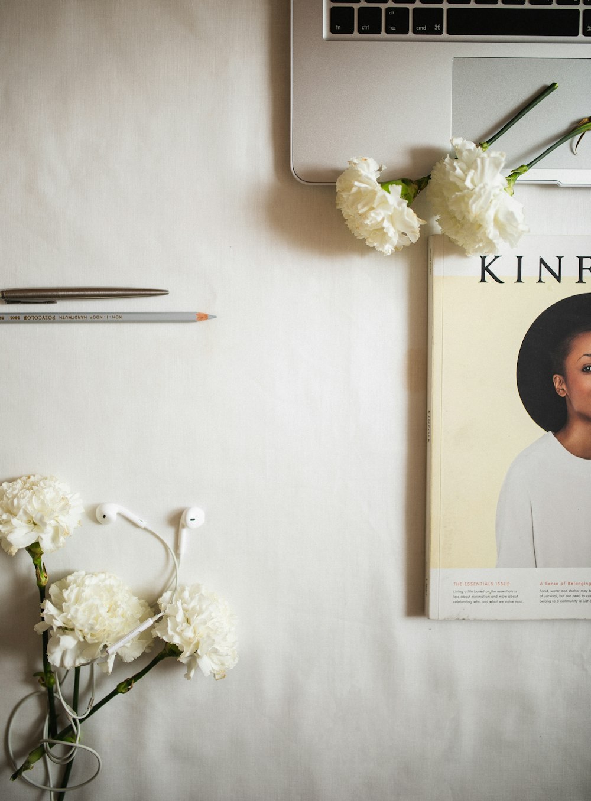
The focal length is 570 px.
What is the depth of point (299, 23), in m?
0.371
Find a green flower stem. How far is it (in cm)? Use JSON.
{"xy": [44, 640], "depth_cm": 39.7}
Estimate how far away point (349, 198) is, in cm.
35.3
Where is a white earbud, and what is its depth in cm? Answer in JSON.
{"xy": [114, 511], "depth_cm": 39.7}
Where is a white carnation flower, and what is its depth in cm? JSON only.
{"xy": [92, 620], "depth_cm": 36.2}
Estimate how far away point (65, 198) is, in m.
0.394
